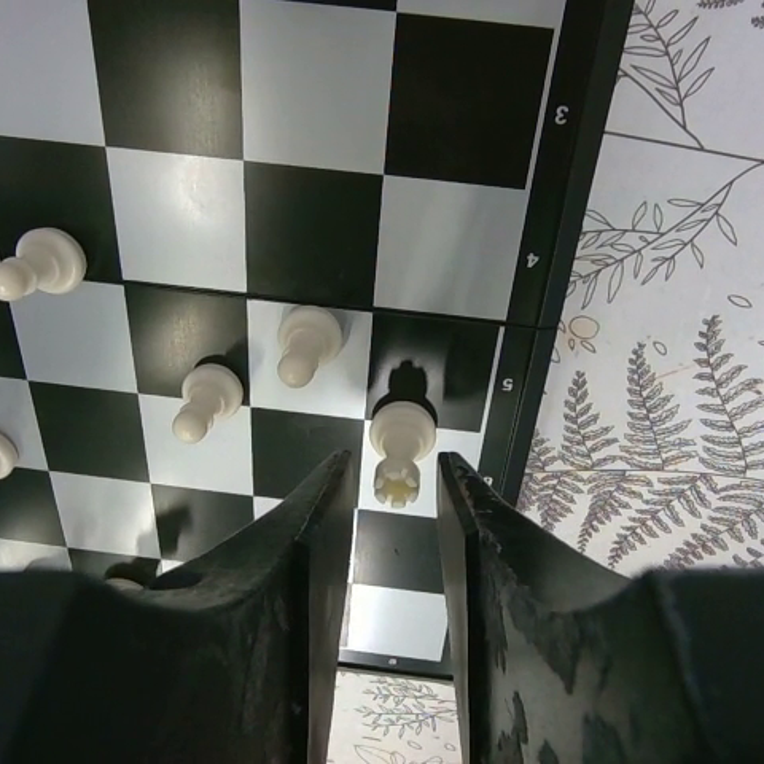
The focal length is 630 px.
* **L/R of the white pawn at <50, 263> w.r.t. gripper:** left
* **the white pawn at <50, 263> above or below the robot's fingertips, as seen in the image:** above
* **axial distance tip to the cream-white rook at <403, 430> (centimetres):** 1.3
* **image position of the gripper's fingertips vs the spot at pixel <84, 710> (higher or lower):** higher
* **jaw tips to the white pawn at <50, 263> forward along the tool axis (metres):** 0.035
